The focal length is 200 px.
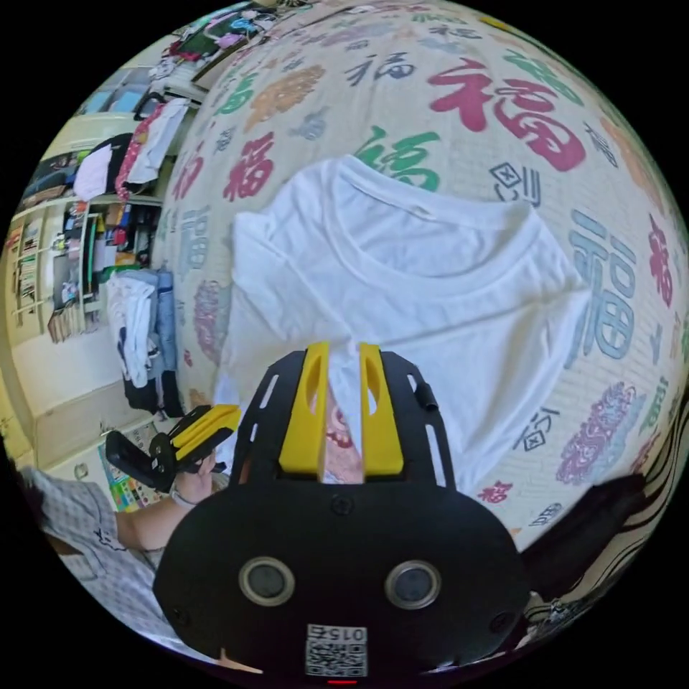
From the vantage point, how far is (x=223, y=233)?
0.877 ft

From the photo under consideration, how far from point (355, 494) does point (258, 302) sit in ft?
0.880

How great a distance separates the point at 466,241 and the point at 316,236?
0.501 feet

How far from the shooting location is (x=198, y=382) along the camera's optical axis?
41.6cm

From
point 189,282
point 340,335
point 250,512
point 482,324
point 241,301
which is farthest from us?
point 189,282

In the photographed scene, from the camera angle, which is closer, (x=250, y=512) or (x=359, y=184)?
(x=250, y=512)

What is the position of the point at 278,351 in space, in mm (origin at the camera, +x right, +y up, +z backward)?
(-92, -2, -263)

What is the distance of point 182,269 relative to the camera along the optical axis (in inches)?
13.65

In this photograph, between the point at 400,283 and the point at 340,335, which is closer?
the point at 400,283

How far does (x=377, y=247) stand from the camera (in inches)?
6.94

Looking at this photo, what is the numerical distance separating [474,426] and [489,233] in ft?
0.614

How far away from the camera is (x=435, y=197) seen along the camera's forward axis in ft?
0.465

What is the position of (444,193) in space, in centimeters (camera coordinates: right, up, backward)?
(8.9, 14.1, -13.7)

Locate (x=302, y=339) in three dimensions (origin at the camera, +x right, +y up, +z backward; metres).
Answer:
(-0.053, 0.012, -0.241)

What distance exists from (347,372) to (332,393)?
0.123 ft

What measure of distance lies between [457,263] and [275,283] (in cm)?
20.7

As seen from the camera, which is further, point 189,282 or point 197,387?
point 197,387

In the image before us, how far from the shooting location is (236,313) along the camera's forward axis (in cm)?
28.8

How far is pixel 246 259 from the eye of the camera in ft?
0.828

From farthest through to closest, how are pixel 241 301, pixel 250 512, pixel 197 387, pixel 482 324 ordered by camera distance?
pixel 197 387 → pixel 241 301 → pixel 482 324 → pixel 250 512

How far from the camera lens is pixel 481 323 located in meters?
0.155

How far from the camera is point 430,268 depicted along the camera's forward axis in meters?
0.162

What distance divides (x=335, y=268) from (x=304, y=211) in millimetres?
83
